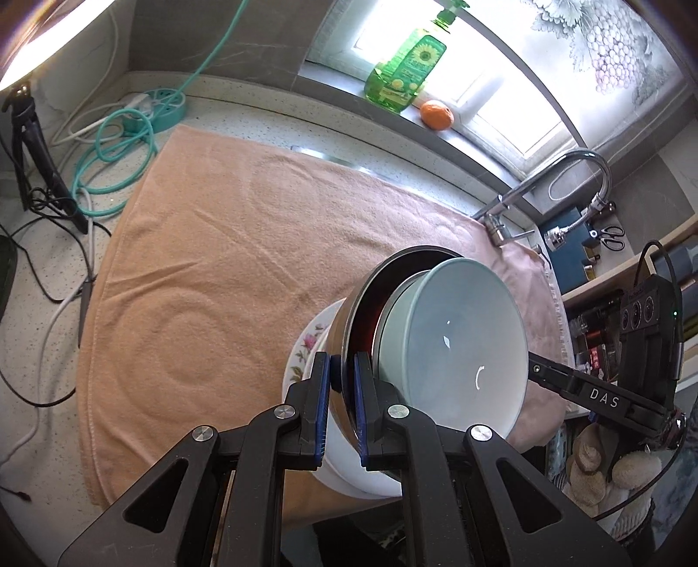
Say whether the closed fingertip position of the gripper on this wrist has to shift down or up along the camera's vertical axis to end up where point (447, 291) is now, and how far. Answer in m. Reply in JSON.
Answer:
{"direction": "up", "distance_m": 0.034}

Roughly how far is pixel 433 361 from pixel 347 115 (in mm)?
481

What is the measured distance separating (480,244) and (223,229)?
1.452 ft

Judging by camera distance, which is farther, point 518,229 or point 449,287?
point 518,229

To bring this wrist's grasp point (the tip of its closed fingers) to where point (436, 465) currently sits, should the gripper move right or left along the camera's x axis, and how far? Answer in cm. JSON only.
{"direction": "right", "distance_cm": 2.4}

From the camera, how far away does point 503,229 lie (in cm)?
46.4

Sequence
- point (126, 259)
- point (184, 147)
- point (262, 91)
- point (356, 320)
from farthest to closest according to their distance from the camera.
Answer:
point (262, 91), point (184, 147), point (126, 259), point (356, 320)

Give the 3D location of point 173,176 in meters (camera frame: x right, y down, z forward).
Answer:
(-0.196, -0.131, 0.244)

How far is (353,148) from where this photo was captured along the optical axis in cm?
47.0

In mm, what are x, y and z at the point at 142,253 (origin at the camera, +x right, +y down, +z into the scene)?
(-193, -35, 202)

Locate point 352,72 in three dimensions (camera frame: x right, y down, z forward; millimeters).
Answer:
(18, -473, 443)

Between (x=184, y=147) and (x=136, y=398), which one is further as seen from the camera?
(x=184, y=147)

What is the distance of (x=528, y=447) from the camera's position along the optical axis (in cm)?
34.6

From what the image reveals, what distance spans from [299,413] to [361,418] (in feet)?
0.06

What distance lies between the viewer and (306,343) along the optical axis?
221mm

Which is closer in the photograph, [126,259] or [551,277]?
[126,259]

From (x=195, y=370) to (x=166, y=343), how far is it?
3.5cm

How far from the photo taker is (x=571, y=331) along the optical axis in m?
0.56

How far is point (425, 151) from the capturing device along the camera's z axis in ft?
1.67

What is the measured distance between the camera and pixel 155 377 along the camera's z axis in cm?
17.5

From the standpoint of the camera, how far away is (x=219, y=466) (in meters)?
0.06

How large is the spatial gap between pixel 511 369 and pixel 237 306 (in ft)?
0.74

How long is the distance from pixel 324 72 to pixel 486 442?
604 millimetres

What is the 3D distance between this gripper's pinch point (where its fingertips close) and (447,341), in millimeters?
59

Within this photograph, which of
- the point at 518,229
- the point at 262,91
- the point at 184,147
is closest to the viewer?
the point at 184,147

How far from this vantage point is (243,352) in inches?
8.61

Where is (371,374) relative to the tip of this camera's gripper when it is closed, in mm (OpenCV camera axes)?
(11, -2, -31)
